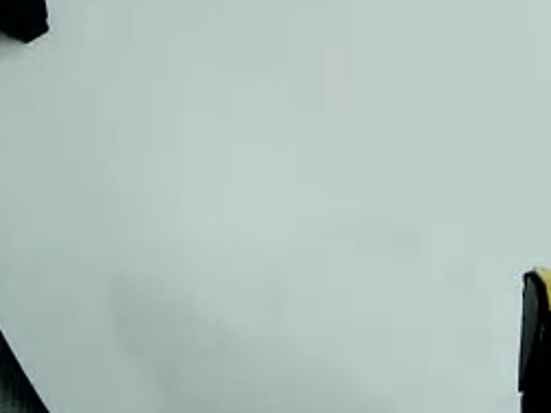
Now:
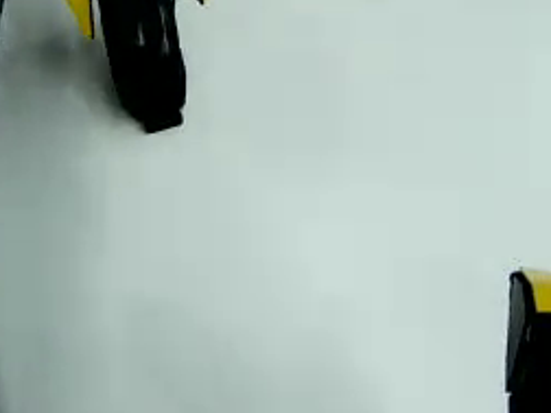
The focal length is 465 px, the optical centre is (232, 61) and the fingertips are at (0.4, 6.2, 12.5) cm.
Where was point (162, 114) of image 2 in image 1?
[31, 26]
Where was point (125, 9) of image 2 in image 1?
out of view
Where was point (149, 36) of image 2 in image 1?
out of view
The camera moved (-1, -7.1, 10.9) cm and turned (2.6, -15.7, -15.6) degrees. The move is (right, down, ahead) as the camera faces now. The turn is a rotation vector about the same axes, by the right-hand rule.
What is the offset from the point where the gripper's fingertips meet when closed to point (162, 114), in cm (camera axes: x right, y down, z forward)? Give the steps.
Match in image 1: (31, 26)
Lens distortion: large, but it has little effect on this depth
Without the rotation = (31, 26) rotated by (-2.6, 15.7, 15.6) degrees = (181, 16)
Parallax in y = 16 - 114 = -98 px
Pixels from centre = 16 - 61 = -45 px
Depth = (focal length * move down - pixels from centre * move ahead) / parallax = (465 * (-7.1) - (-45) * 10.9) / (-98) = (-3301.5 - (-490.5)) / (-98) = -2811 / (-98) = 28.7 cm
Right of the camera = (x - centre x) * depth / focal length = (162 - 232) * 28.7 / 465 = -4.3 cm
Down from the camera = (y - centre y) * depth / focal length = (114 - 61) * 28.7 / 465 = 3.3 cm
From the fingertips = (right, down, depth) - fingertips = (-4.3, 3.3, 28.7) - (0.4, 6.2, 12.5) = (-4.7, -2.9, 16.2) cm
Between the fingers? no
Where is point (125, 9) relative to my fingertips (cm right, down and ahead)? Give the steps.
Match in image 1: out of view, so can't triangulate
Depth by eye: about 26.7 cm
Right of the camera: about -6.3 cm
Down from the camera: about -3.0 cm
From the fingertips = (right, down, depth) - fingertips = (-6.3, -3.0, 26.7) - (0.4, 6.2, 12.5) = (-6.7, -9.2, 14.2) cm
Between the fingers? no
